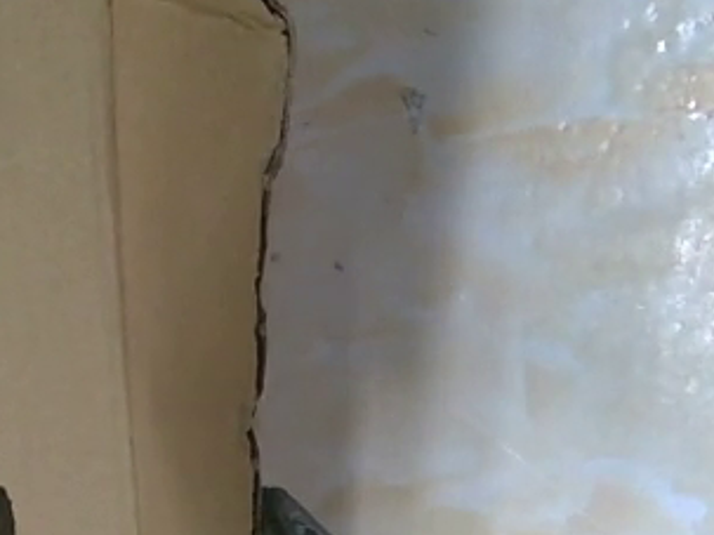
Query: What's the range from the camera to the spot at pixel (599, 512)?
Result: 17.9 centimeters
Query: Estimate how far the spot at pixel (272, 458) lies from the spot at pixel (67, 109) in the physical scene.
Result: 7.1 centimeters
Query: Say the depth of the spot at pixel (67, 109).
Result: 16.2 centimeters
